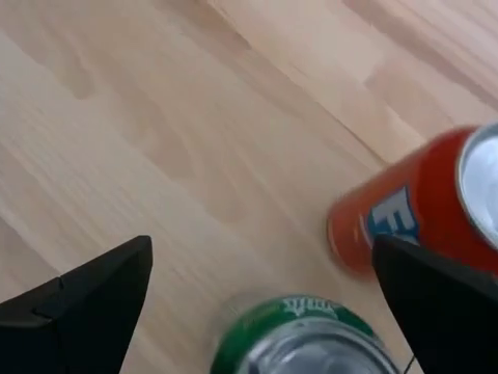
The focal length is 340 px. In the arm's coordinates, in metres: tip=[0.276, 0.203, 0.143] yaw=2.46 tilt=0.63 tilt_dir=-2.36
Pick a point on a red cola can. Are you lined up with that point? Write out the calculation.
Red cola can: pixel (471, 197)
Spot straight below the gripper: (237, 263)
Offset right in the image ≈ 0.069 m
Offset up in the image ≈ 0.016 m
Image right, in the arm's axes = (cos(yaw), sin(yaw)) = (cos(2.46), sin(2.46)) = (-0.777, 0.630)
Image up, in the arm's axes = (-sin(yaw), cos(yaw)) = (-0.630, -0.777)
Move = offset right × image right + offset up × image up = 0.069 × (-0.777, 0.630) + 0.016 × (-0.630, -0.777) = (-0.064, 0.031) m
New position = tip + move = (0.276, 0.203) + (-0.064, 0.031) = (0.212, 0.234) m
Distance to move = √((-0.064)² + 0.031²) = 0.071 m
Lined up (within 0.02 m)? 0.071 ≥ 0.02, so no
